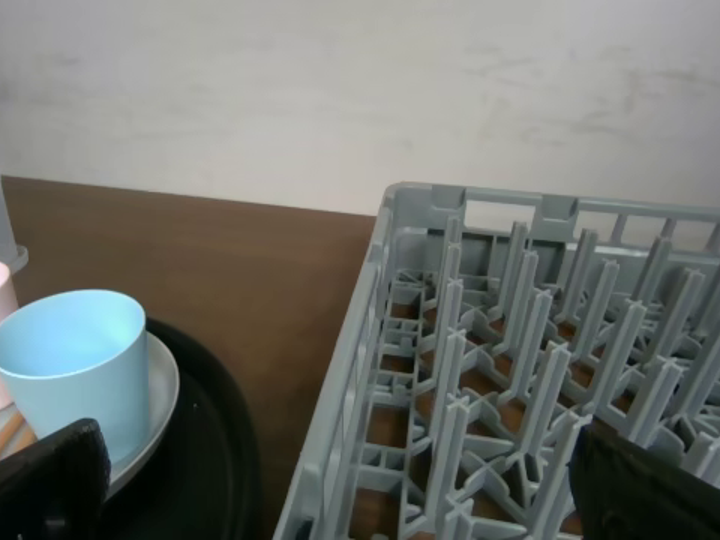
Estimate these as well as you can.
On which side should I place a label so it sits over the round black tray at (188, 497), right or left? left
Panning which way, left or right, would be sensible if you want the round black tray at (188, 497) centred in the shot? left
To put the blue cup at (68, 345) dead centre, is aiming the camera a bit more to the left the correct fix? yes
